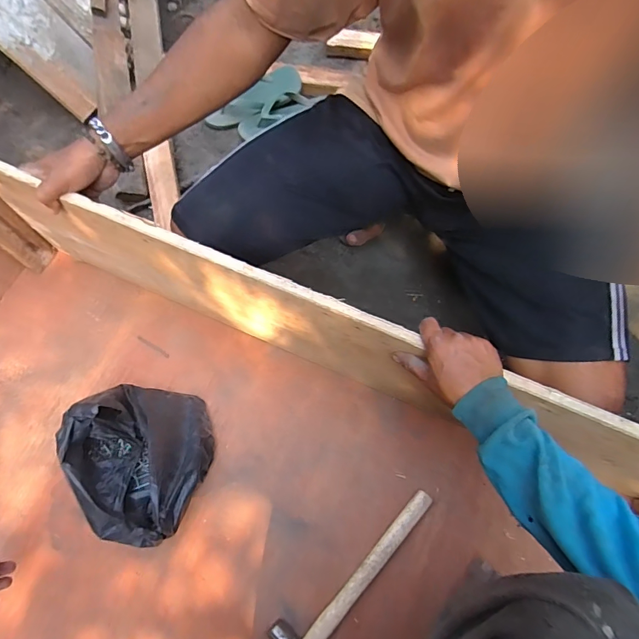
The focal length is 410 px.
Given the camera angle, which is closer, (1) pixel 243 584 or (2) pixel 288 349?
(1) pixel 243 584

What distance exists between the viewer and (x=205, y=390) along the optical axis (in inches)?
28.29

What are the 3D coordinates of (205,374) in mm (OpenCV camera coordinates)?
(-203, 103, 732)

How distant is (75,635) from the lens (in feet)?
1.819

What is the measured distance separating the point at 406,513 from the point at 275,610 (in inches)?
9.79

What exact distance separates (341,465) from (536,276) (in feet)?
1.371

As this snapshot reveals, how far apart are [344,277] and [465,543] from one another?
571 mm

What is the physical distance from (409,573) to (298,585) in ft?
0.579

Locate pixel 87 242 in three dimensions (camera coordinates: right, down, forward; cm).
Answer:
(-39.2, -12.4, 72.6)

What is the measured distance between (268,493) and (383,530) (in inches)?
7.73

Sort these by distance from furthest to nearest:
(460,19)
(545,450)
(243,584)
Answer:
1. (243,584)
2. (460,19)
3. (545,450)

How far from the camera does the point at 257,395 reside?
71.5 cm

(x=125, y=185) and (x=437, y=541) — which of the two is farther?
(x=125, y=185)

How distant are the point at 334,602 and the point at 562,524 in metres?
0.378

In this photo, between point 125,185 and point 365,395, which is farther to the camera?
point 125,185

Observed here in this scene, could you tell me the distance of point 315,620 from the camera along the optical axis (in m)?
0.566

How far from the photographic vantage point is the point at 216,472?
657 millimetres

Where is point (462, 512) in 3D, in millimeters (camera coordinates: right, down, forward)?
(237, 321, 642)

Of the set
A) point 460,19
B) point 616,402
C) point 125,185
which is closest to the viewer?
point 460,19

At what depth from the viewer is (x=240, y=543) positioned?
2.030ft

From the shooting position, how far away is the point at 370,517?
63.5 centimetres

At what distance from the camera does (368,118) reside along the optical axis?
2.150ft

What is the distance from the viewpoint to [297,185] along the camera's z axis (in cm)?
64.2
